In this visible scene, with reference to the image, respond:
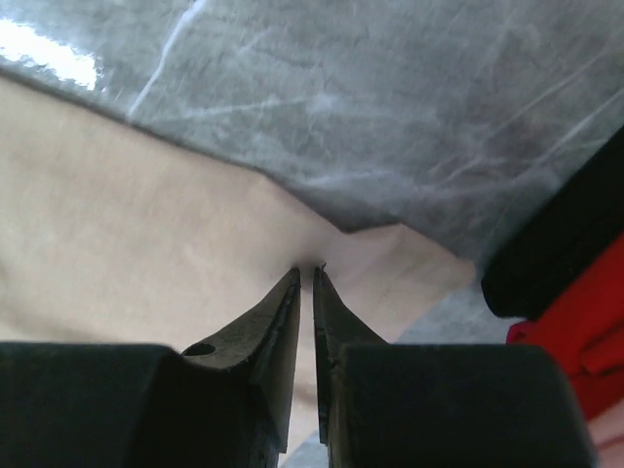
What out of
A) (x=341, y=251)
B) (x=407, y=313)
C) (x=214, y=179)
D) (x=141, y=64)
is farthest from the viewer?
(x=407, y=313)

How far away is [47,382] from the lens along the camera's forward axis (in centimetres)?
3.2

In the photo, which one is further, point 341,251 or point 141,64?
point 341,251

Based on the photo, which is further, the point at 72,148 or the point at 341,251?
the point at 341,251

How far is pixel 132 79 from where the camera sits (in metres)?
0.10

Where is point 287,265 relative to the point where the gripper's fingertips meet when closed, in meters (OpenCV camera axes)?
(-0.008, -0.005, 0.007)

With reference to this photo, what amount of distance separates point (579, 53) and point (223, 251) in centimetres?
13.7

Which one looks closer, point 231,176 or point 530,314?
point 231,176

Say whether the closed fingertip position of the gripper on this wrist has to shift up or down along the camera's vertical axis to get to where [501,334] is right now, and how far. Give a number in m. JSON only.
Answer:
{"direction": "down", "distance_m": 0.038}

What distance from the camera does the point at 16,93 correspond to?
10.2cm

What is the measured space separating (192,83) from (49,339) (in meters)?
0.13

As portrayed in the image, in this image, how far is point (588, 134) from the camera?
13.7cm

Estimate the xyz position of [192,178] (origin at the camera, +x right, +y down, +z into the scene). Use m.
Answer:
(-0.042, -0.018, 0.126)

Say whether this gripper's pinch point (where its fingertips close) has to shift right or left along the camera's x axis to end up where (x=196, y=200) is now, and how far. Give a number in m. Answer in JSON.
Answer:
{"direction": "left", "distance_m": 0.037}

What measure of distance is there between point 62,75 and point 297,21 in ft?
0.21

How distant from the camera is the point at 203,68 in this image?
4.16 inches

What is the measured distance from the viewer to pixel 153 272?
0.15 m

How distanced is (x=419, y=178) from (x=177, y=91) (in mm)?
85

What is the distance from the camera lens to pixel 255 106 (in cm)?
11.4

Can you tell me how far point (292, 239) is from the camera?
14.8 cm

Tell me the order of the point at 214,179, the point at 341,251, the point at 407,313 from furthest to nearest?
the point at 407,313 → the point at 341,251 → the point at 214,179

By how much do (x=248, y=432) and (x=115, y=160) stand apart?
94mm

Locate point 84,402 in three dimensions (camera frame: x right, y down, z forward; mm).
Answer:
(-19, 14, 31)

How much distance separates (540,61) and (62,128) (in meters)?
0.14

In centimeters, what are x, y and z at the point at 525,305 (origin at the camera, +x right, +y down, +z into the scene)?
(8.4, 3.0, 15.6)

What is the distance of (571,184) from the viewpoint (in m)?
0.15

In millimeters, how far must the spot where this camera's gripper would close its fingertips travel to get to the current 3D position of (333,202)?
33
